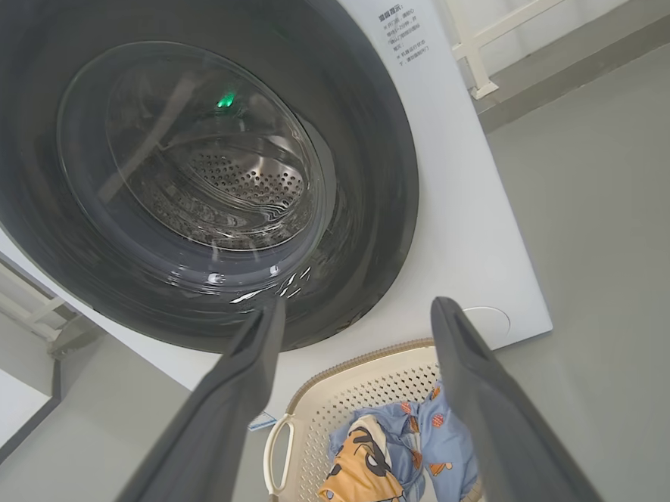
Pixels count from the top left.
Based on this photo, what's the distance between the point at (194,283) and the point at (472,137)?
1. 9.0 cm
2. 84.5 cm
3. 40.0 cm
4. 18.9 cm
3

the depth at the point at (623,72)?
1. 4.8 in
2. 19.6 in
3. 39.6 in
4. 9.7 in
3

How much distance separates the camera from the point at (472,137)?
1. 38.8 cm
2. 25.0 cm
1

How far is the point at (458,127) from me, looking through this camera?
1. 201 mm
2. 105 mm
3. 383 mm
3

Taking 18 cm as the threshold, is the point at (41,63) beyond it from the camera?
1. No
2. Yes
2

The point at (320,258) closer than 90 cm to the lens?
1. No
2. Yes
2

